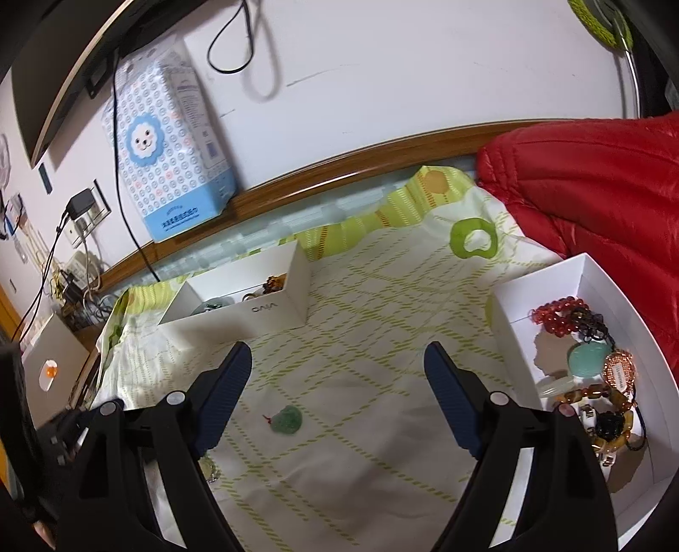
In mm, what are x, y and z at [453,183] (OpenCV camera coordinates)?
(147, -119, 289)

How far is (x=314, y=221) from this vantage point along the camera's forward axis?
1.317 ft

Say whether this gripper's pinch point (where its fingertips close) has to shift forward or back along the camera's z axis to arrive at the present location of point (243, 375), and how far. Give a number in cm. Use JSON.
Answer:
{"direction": "back", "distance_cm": 3.2}

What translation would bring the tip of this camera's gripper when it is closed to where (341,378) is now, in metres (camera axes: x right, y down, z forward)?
(0.002, 0.039, 0.057)

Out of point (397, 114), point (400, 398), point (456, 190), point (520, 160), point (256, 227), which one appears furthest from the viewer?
point (256, 227)

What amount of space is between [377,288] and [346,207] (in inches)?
7.03

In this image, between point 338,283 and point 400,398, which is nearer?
point 400,398

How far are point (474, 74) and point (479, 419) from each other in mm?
426

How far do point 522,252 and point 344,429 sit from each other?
21.6 centimetres

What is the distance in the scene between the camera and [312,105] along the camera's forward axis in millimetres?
309

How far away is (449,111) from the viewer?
11.69 inches

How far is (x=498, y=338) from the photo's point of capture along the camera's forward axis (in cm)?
15.4

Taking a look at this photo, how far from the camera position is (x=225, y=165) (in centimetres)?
34.3

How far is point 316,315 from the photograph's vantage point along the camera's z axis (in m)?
0.251

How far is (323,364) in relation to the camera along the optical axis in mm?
202

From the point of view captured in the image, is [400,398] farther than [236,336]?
No

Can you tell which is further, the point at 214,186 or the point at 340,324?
the point at 214,186

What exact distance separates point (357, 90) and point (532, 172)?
25.0 centimetres

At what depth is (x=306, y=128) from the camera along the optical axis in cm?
33.0

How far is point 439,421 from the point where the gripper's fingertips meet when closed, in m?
0.079

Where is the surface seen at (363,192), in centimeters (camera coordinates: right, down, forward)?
(3.8, -12.6, 37.1)

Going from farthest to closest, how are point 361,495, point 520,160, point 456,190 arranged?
point 456,190, point 520,160, point 361,495

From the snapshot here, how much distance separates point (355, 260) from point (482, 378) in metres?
0.188

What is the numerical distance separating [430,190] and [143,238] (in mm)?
542

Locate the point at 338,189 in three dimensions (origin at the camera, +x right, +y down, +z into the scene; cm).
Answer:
(0.1, -13.1, 37.2)

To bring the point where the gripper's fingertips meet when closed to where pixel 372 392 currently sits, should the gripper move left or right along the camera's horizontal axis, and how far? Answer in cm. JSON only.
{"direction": "right", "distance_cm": 2.4}

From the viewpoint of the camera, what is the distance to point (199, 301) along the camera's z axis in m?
0.346
